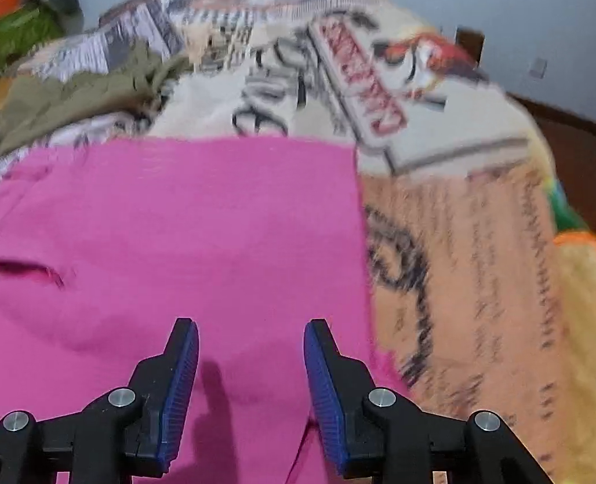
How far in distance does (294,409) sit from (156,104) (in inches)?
12.83

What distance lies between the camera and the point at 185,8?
0.523m

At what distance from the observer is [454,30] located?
1213 mm

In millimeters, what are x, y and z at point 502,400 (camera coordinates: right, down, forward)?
(123, 90, 169)

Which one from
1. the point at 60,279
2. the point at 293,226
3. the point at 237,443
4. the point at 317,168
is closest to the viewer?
the point at 237,443

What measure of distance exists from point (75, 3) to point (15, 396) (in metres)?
1.803

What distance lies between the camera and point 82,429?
59 mm

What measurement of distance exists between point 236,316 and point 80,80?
1.560ft

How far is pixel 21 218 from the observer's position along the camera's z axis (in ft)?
0.670

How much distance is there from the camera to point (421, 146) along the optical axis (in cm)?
30.2

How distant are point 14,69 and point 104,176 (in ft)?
3.114

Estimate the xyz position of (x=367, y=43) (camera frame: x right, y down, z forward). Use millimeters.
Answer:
(98, -254, 407)

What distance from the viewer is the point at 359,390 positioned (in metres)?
0.085

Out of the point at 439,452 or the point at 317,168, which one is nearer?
the point at 439,452

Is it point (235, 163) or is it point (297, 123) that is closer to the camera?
point (235, 163)

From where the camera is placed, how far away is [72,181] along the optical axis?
248mm

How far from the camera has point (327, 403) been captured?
8.5 centimetres

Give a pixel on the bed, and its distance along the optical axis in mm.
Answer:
(479, 265), 228 mm
